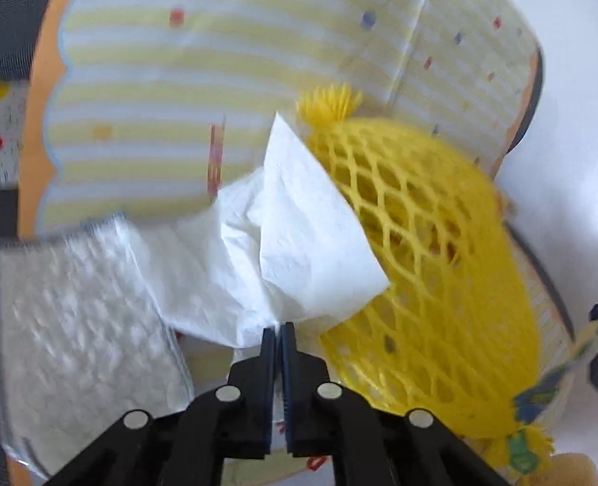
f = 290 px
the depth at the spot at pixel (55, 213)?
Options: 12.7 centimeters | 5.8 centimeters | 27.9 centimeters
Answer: 12.7 centimeters
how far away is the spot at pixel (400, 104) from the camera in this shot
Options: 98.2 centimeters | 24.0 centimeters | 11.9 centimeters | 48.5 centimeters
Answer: 24.0 centimeters
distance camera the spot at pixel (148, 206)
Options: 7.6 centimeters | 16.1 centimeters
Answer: 16.1 centimeters
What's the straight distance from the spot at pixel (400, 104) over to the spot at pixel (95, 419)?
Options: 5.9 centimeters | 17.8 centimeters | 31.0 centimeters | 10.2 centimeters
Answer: 31.0 centimeters
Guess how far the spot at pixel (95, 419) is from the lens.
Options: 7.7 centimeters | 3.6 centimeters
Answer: 7.7 centimeters
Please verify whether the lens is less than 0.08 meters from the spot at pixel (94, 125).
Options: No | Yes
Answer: No
